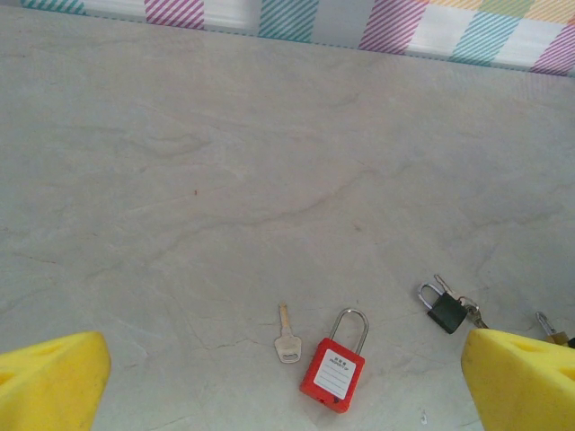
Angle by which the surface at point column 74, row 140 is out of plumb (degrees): 90
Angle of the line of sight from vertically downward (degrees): 35
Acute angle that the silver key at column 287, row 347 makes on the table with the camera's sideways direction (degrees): 88
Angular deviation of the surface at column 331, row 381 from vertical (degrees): 88
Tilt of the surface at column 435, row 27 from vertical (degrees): 3
